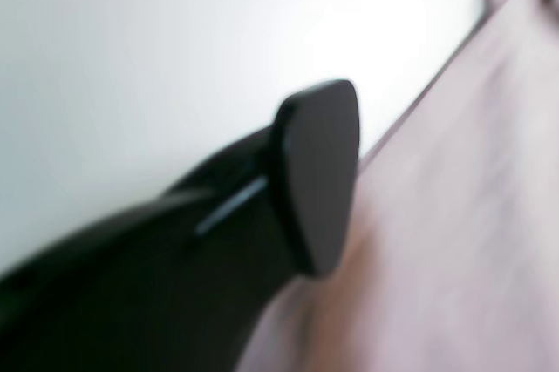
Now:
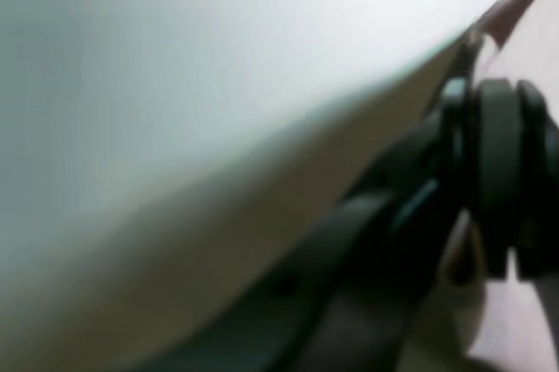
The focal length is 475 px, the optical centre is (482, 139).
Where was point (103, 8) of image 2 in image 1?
out of view
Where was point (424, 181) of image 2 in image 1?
on the gripper
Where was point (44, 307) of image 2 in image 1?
out of view
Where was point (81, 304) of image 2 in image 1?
out of view
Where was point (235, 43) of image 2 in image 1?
out of view
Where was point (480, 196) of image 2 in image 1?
moved
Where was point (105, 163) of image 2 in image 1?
out of view
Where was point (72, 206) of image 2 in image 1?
out of view
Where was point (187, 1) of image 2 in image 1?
out of view
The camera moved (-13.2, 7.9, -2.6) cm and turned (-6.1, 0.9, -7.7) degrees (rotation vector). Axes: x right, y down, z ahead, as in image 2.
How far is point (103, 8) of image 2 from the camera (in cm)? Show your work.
Match in image 1: out of view, so can't triangulate
Estimated depth ~ 12.8 cm
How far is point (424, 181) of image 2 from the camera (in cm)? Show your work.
Match in image 1: it moves with the camera, so can't triangulate
Estimated depth ~ 8.8 cm
